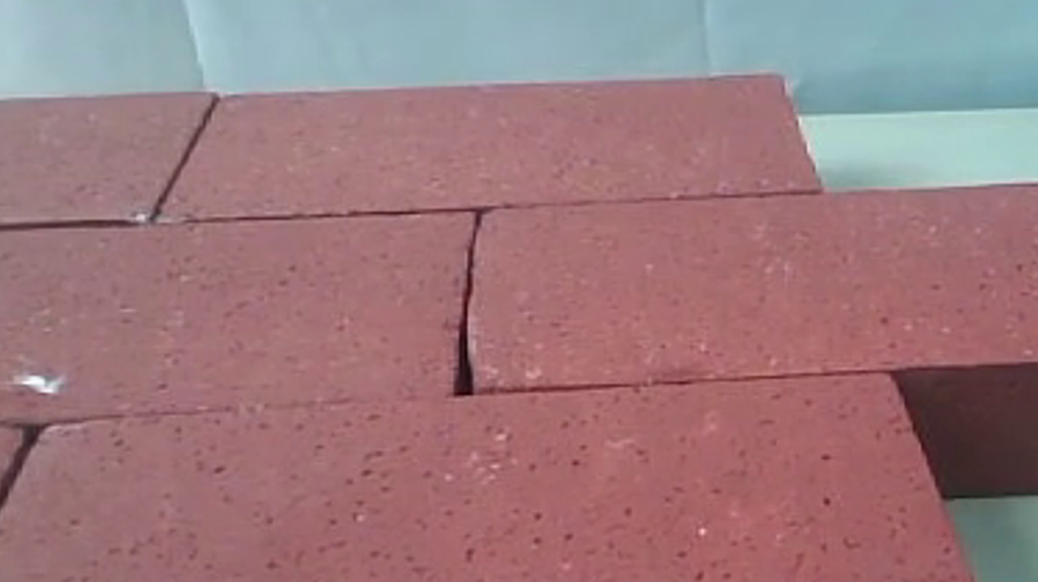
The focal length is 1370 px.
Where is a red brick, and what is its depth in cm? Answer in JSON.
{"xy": [349, 151], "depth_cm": 52.5}
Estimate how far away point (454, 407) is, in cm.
38.4
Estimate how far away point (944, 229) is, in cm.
46.9
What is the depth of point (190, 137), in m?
0.54
